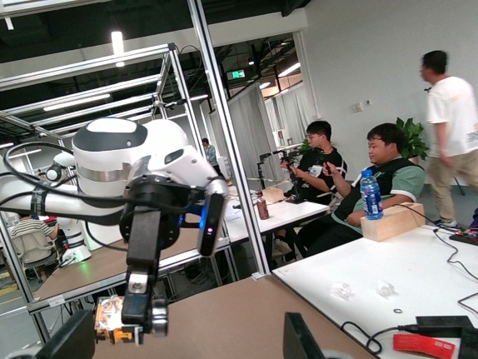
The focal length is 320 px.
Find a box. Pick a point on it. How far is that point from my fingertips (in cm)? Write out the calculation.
Where the fingertips would meet: pixel (192, 318), depth ≈ 16.4 cm
Box: pixel (399, 220), depth ≈ 139.0 cm
Forward = object depth - fingertip depth = 139.0 - 16.4 = 122.6 cm
Right of the fingertips ≈ 81.7 cm
Down from the fingertips ≈ 2.3 cm
Straight-line distance = √(forward² + right² + down²) = √(122.6² + 81.7² + 2.3²) = 147.3 cm
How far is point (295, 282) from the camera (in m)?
1.22
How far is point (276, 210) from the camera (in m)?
2.54
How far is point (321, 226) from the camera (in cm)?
243.5
